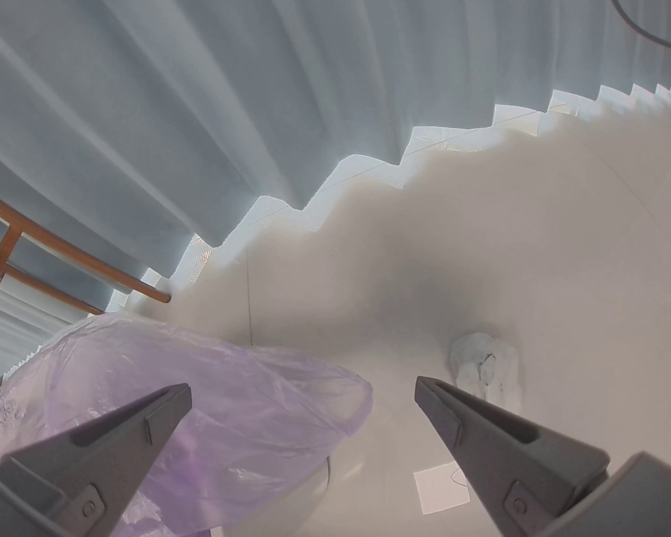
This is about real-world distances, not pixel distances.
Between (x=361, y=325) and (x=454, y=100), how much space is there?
44.8cm

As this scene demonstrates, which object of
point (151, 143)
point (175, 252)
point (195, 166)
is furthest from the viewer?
point (175, 252)

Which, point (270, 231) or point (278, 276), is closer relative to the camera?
point (278, 276)

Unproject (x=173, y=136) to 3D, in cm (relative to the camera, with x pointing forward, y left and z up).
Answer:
(33.5, 27.3, 23.0)

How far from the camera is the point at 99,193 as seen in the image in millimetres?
339

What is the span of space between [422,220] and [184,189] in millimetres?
435

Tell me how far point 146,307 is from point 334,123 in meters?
0.677

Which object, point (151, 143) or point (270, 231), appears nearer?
point (151, 143)

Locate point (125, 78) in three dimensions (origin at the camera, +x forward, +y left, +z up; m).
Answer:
(0.228, 0.307, 0.293)

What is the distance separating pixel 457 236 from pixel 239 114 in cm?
38.1

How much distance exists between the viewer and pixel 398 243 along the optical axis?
1.344 feet

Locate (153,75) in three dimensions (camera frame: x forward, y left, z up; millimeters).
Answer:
(260, 280, 313)

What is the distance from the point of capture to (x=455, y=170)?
1.446 feet

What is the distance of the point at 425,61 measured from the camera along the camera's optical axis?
1.142 feet

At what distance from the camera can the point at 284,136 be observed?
37.3 centimetres

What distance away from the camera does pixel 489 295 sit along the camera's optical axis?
319 mm

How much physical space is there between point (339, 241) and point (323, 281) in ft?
0.274

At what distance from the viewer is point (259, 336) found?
0.411 metres

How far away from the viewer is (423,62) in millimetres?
352

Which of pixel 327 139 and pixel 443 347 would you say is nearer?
pixel 443 347

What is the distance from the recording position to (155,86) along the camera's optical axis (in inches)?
10.69

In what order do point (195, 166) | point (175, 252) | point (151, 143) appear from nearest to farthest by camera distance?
1. point (151, 143)
2. point (195, 166)
3. point (175, 252)

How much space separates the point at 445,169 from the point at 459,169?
29mm
